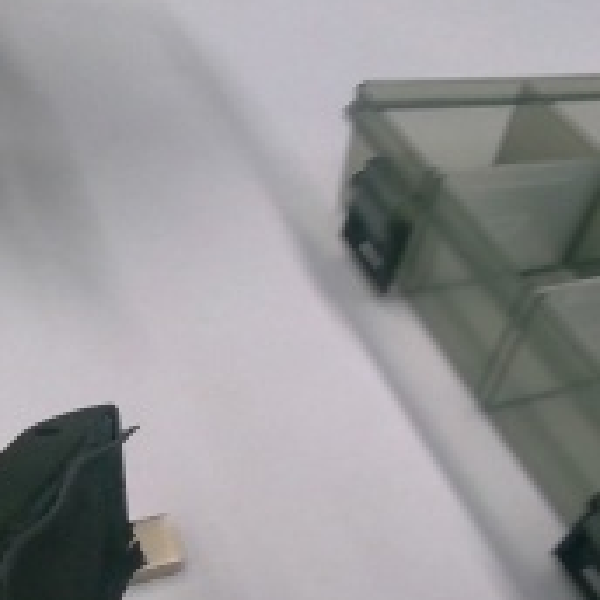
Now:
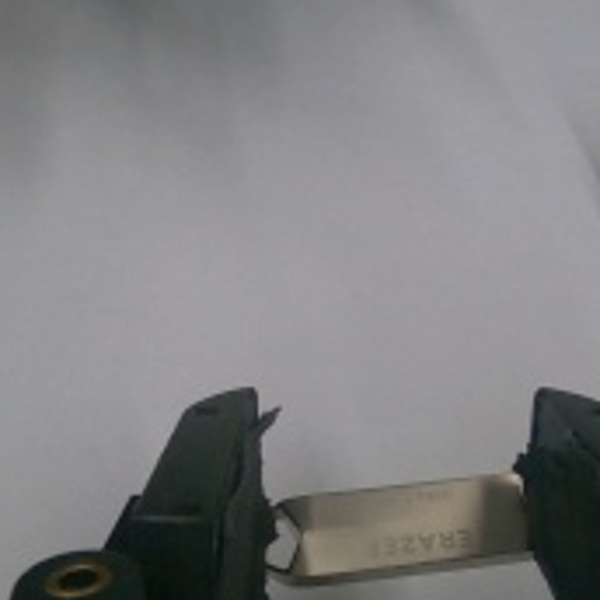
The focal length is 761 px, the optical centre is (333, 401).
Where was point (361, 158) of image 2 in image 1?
[87, 240]
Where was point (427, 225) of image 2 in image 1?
[149, 287]
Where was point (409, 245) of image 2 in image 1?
[135, 306]
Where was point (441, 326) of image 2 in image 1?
[166, 367]
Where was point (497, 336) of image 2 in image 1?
[214, 368]
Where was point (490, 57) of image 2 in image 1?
[197, 146]
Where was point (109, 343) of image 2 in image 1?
out of view
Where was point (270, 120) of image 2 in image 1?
[1, 218]
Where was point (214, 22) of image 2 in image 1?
out of view
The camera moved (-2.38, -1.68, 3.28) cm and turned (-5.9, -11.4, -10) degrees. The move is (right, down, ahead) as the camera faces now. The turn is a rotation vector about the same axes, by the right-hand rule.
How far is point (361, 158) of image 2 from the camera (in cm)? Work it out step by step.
Match in image 1: (87, 240)
Lens distortion: small
Corrected for the turn = (87, 240) rotated by (5.9, 11.4, 10) degrees = (278, 137)
Disparity in x = 278 - 361 = -83 px
Pixels from centre = 278 - 333 = -55 px
Depth = (focal length · move right - pixels from centre · move ahead) / disparity = (761 · (-2.38) - (-55) · 3.28) / (-83) = (-1811.18 - (-180.4)) / (-83) = -1630.78 / (-83) = 19.6 cm
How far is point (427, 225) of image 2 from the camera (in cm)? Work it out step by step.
Match in image 1: (149, 287)
Lens distortion: small
Corrected for the turn = (149, 287) rotated by (5.9, 11.4, 10) degrees = (330, 192)
Disparity in x = 330 - 427 = -97 px
Pixels from centre = 330 - 333 = -3 px
Depth = (focal length · move right - pixels from centre · move ahead) / disparity = (761 · (-2.38) - (-3) · 3.28) / (-97) = (-1811.18 - (-9.84)) / (-97) = -1801.34 / (-97) = 18.6 cm
